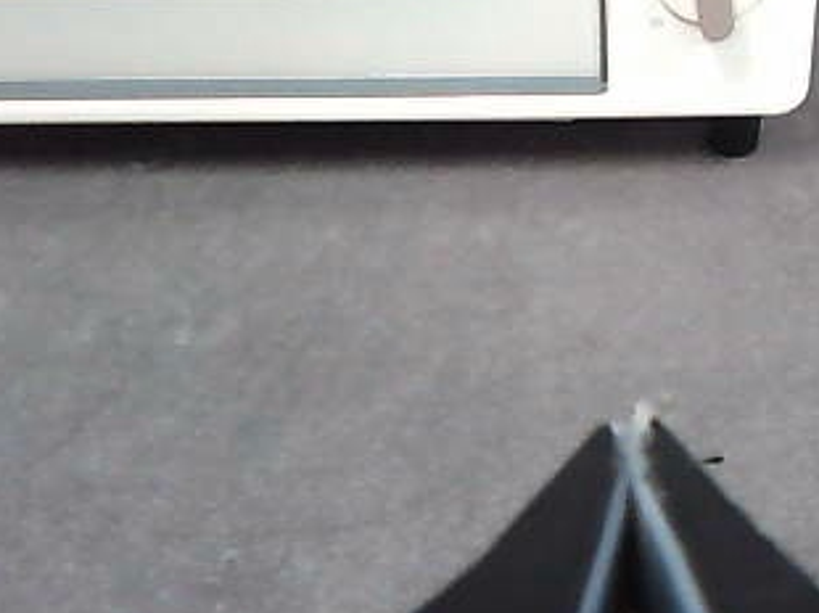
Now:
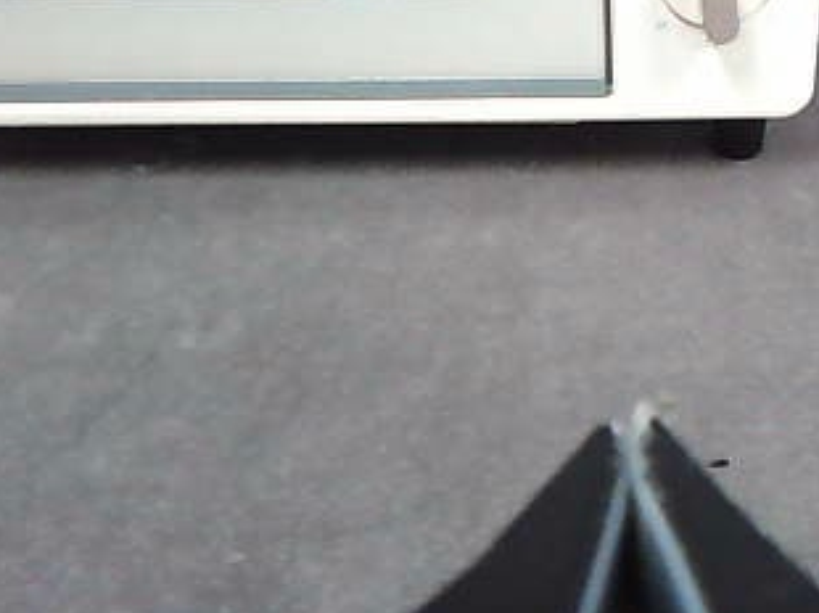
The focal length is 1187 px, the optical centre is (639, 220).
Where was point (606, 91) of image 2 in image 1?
[601, 88]
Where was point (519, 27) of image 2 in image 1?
[514, 24]
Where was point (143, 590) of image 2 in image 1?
[139, 587]
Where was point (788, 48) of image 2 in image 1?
[783, 46]
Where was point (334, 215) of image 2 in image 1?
[330, 212]
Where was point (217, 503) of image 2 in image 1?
[213, 500]
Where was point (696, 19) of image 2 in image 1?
[691, 16]
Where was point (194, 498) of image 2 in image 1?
[189, 494]
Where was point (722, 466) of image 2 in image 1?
[717, 463]
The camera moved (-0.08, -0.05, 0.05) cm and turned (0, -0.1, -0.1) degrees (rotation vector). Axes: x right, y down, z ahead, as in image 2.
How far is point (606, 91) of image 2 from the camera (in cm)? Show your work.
In image 1: (601, 88)
Lens distortion: small
Without the rotation = (601, 88) rotated by (0, 0.1, 0.1) degrees = (603, 88)
Disparity in x = 603 − 606 = -3 px, too small to triangulate
Estimated depth ≈ 37.8 cm
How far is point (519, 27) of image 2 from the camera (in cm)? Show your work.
In image 1: (514, 24)
Lens distortion: small
Without the rotation = (514, 24) rotated by (0, 0.1, 0.1) degrees = (516, 24)
Disparity in x = 516 − 519 = -3 px, too small to triangulate
Estimated depth ≈ 36.5 cm
